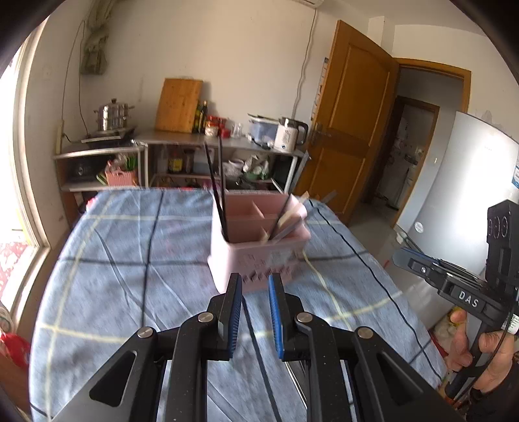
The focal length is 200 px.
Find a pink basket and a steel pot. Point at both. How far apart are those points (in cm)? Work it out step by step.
Pink basket: pixel (278, 255), depth ≈ 31.1 cm
Steel pot: pixel (112, 115), depth ≈ 89.0 cm
Difference across the image ≈ 124.8 cm
Depth difference = 89.0 - 31.1 = 57.9 cm
Distance = √(difference across the image² + depth difference²) = √(124.8² + 57.9²) = 137.6 cm
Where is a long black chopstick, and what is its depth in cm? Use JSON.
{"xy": [224, 233], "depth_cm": 27.5}
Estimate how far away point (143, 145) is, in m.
0.984
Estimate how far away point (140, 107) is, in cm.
116.5
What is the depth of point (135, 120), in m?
1.204
